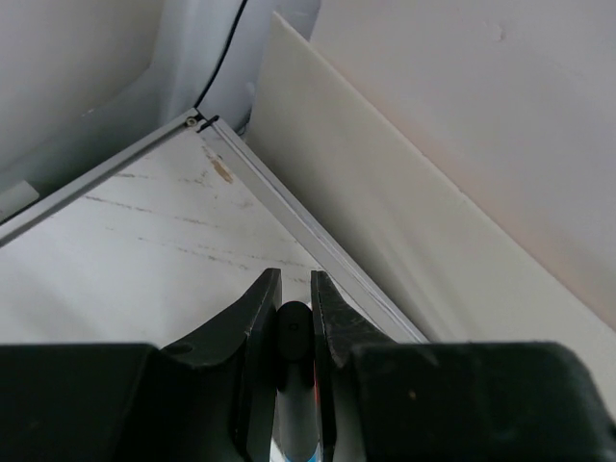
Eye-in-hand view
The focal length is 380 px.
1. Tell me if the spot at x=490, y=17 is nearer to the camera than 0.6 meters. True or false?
true
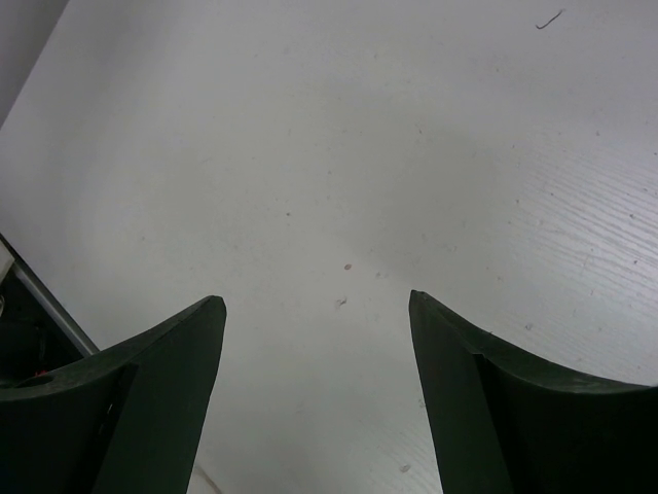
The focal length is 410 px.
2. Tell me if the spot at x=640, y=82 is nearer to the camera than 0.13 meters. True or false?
false
